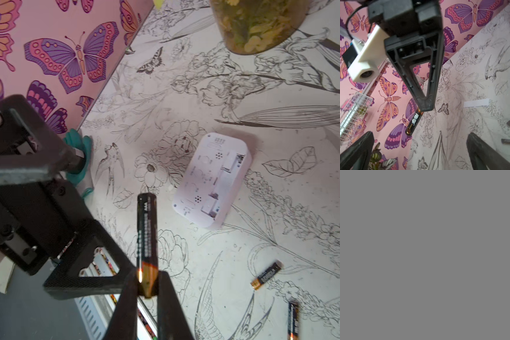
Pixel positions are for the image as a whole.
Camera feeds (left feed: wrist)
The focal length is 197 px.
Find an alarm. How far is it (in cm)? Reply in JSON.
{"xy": [211, 179], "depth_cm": 29.9}
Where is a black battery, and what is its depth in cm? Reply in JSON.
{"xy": [146, 237], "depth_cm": 9.2}
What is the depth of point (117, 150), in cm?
50.6
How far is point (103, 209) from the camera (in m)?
0.472
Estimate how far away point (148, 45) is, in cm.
56.1
